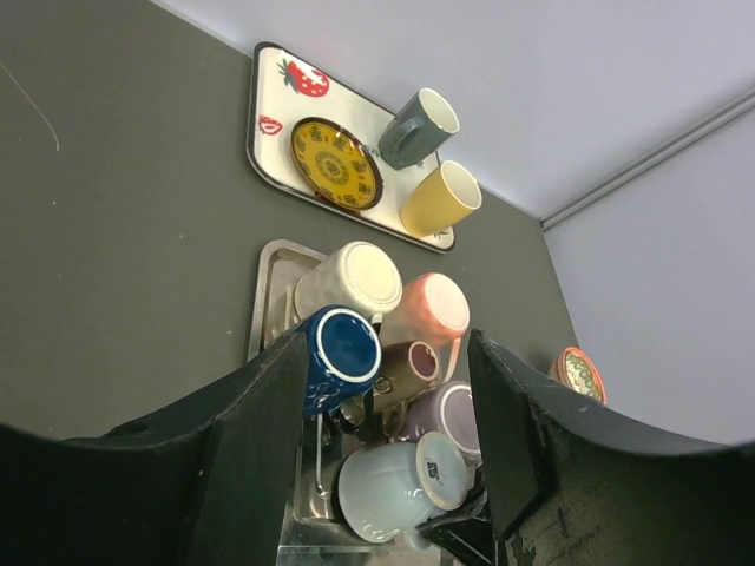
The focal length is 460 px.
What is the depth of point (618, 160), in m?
0.950
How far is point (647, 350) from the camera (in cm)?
84.9
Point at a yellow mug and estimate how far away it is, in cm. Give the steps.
Location: (450, 195)
Opposite edges: (408, 232), (471, 174)
Size in pixels = sqrt((471 - 408)^2 + (232 - 174)^2) = 86 px
Real size: about 12.2 cm
Distance from the camera = focal length * real size / size in pixels = 460 * 12.2 / 86 = 65.3 cm
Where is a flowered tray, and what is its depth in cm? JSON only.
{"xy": [291, 91], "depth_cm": 65.7}
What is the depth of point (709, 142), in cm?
85.8
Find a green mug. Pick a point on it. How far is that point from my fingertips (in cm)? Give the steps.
Where the fingertips would meet: at (386, 343), depth: about 14.9 cm
Green mug: at (426, 123), depth: about 65.4 cm
Ahead = object depth - fingertip depth = 65.4 - 14.9 = 50.5 cm
Right of the fingertips: about 6.0 cm
Down from the fingertips: about -24.8 cm
Total distance = sqrt(ahead^2 + right^2 + down^2) = sqrt(50.5^2 + 6.0^2 + (-24.8)^2) = 56.6 cm
